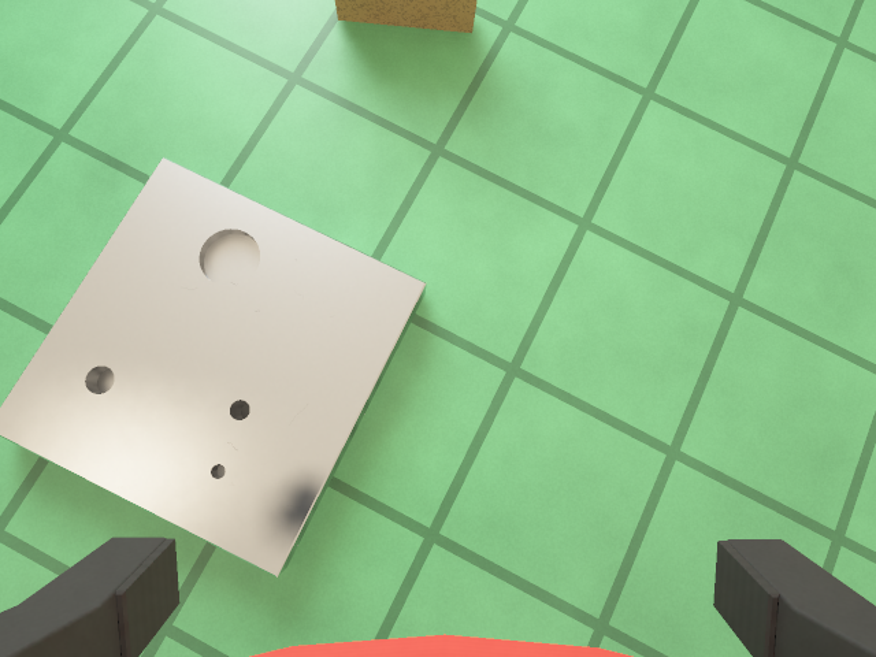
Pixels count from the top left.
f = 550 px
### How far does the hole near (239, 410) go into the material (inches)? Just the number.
0.5

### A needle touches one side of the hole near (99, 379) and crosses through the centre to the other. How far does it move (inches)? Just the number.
0.3

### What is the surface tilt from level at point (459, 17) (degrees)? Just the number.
90

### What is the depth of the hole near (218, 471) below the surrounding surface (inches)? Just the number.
0.2

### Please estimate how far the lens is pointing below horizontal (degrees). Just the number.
78

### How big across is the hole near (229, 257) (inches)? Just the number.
0.8

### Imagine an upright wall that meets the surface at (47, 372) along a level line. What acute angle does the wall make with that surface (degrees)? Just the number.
90

